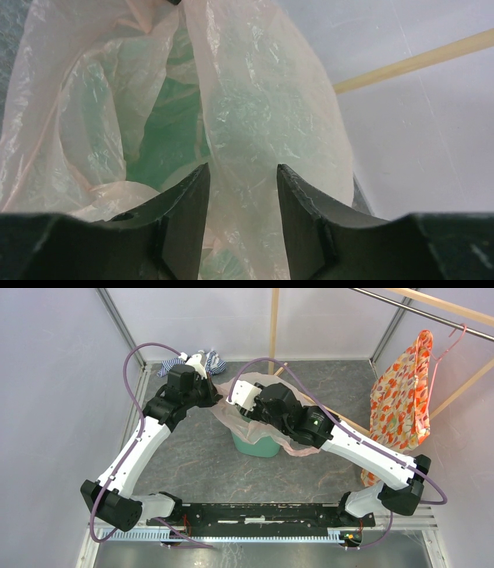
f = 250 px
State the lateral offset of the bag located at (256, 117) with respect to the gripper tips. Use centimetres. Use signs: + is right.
0.8

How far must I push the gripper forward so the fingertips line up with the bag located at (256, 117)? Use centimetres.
1.9

